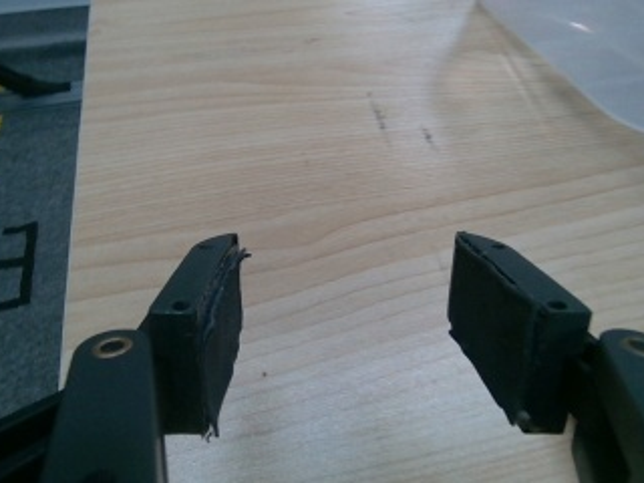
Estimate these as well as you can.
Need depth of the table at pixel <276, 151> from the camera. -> Close to 210 millimeters.
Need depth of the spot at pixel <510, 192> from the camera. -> Close to 203 millimeters.
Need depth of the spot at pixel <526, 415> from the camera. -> Close to 78 millimeters.
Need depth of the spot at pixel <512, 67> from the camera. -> Close to 257 millimeters.
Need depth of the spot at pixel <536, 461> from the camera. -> Close to 140 millimeters.
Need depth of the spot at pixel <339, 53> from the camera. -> Close to 258 millimeters.
